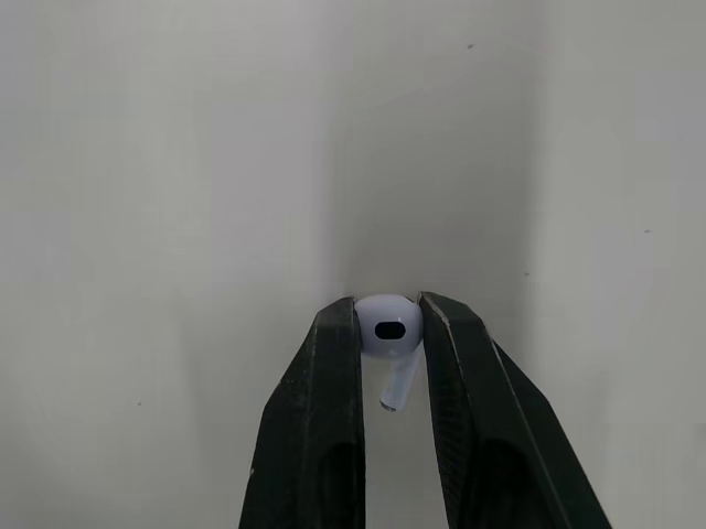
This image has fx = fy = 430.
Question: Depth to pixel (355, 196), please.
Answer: ~0.097 m.

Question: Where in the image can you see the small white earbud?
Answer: (387, 343)

